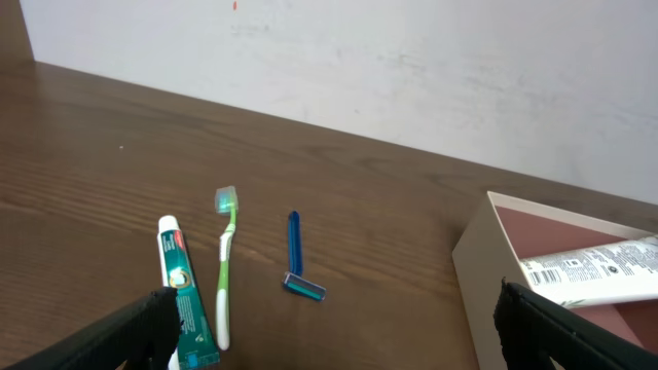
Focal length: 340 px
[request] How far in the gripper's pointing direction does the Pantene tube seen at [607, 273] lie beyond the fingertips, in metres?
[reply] 0.161 metres more.
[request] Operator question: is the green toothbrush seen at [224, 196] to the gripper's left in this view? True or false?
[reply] True.
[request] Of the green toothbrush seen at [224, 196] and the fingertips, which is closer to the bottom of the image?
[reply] The fingertips are closer to the bottom edge than the green toothbrush seen at [224, 196].
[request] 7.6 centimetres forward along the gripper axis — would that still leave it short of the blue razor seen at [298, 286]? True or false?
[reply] True.
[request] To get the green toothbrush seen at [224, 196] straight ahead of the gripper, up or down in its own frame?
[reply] You'd move down.
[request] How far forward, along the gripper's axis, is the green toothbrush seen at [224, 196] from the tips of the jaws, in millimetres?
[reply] Something like 255 millimetres.
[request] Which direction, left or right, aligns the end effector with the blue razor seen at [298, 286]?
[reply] I'm going with left.
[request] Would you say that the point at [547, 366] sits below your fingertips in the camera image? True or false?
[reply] True.
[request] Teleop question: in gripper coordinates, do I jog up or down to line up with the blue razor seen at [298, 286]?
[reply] It's down.
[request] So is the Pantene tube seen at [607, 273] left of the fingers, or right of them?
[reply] Confirmed: right.
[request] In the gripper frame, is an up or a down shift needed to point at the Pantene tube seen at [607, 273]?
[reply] You'd move down.
